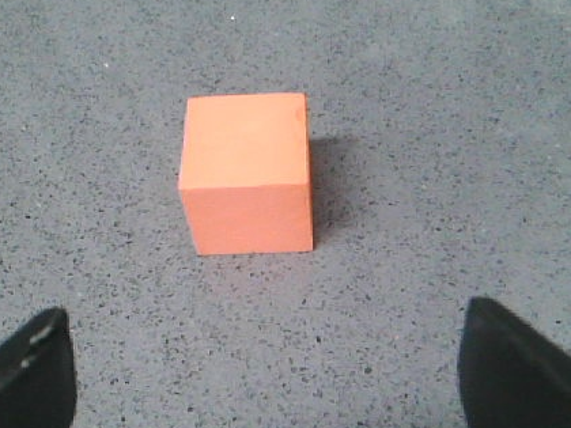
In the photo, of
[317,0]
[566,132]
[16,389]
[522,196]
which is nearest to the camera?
[16,389]

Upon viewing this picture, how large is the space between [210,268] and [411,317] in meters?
0.104

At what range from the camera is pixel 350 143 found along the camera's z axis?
39.3 cm

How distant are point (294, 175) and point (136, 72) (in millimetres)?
184

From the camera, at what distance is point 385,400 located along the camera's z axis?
1.005 feet

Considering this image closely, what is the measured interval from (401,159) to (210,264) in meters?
0.125

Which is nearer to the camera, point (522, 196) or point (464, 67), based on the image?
point (522, 196)

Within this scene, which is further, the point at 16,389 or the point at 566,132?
the point at 566,132

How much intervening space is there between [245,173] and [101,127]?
14.6cm

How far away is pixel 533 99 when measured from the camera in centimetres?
40.5

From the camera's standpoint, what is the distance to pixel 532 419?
0.093 metres

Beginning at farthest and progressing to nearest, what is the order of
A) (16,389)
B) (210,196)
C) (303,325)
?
(303,325) > (210,196) > (16,389)

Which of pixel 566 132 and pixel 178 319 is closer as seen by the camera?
pixel 178 319

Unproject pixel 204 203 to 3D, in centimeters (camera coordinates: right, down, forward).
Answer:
(-3.8, -0.5, 31.2)

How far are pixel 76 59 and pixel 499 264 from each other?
300 mm

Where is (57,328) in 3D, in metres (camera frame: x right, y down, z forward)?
(-0.036, 0.018, 0.105)

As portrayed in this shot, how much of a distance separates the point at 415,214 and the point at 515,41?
155mm

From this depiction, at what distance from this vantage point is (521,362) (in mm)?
95

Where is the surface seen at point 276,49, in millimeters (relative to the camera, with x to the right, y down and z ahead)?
(-6, -110, 443)

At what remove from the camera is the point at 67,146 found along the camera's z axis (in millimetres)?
402

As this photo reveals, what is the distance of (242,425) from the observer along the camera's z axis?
30.3 centimetres

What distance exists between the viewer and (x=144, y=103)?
0.420 meters

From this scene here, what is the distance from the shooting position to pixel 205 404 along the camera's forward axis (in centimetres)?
30.9
